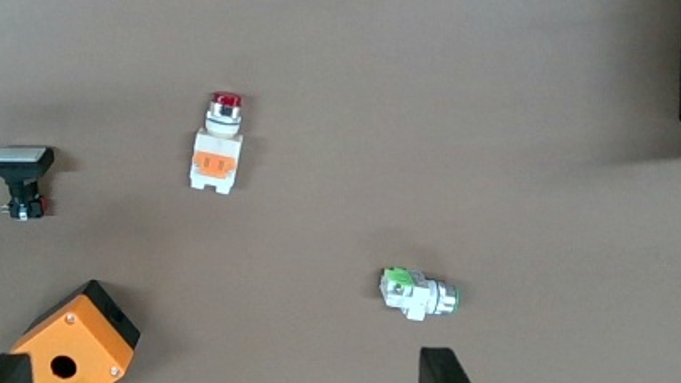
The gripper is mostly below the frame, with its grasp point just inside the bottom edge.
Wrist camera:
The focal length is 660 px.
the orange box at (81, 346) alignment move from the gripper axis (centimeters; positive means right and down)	[-14.6, 15.7]
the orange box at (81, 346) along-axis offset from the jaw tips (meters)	0.357
